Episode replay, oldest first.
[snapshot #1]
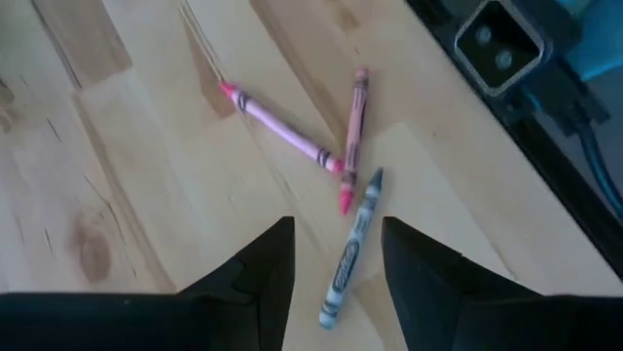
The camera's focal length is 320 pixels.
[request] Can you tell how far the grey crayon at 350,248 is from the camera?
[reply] 17.7 cm
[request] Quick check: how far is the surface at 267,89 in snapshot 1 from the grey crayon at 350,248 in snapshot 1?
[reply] 11.2 cm
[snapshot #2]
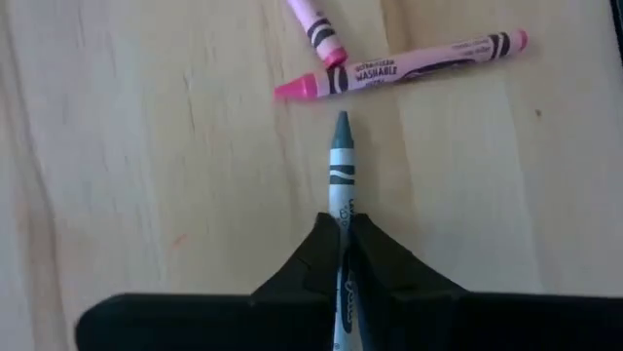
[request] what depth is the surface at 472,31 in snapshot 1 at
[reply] 18.0 cm
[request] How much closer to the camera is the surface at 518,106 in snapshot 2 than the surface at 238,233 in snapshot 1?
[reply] 8.2 cm
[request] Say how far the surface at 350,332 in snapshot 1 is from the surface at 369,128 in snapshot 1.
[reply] 11.8 cm
